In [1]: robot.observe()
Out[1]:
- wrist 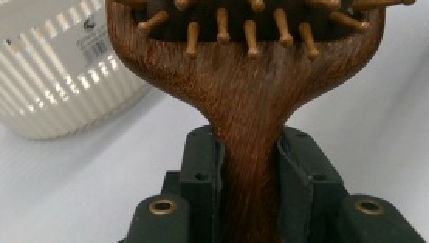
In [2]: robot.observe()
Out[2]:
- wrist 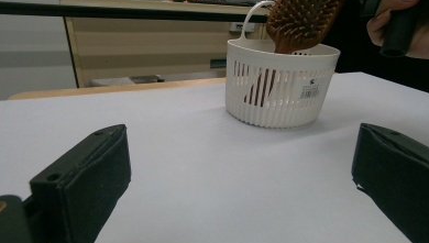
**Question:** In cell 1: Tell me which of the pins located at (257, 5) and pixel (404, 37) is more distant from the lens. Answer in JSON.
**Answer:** {"result": "pixel (404, 37)"}

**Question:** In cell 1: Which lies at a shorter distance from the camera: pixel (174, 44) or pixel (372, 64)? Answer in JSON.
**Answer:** {"result": "pixel (174, 44)"}

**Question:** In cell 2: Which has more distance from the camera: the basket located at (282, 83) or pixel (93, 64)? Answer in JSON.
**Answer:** {"result": "pixel (93, 64)"}

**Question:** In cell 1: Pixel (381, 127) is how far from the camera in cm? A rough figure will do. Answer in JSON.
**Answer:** {"result_cm": 19}

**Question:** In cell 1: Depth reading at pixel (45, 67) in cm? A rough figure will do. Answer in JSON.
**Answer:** {"result_cm": 21}

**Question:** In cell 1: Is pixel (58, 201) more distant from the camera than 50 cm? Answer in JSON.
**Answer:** {"result": false}

